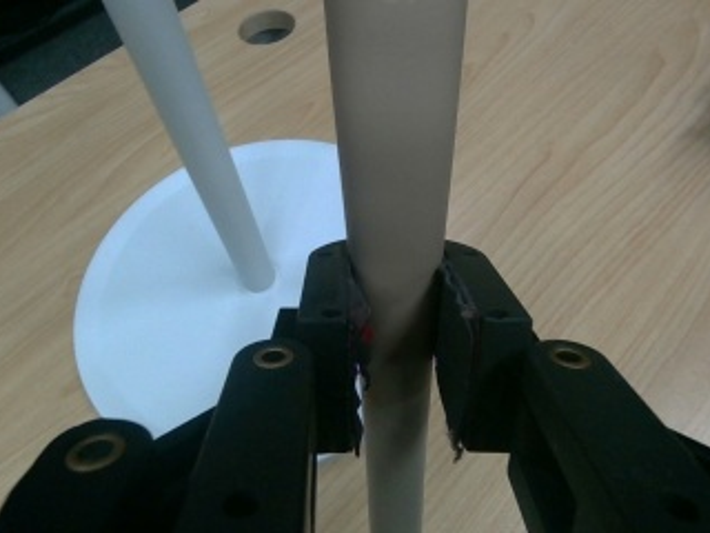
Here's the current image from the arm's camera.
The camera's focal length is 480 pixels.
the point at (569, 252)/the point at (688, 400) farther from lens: The point at (569, 252).
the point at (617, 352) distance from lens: 24 cm.
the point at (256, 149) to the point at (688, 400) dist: 28 cm.
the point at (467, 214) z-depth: 29 cm.
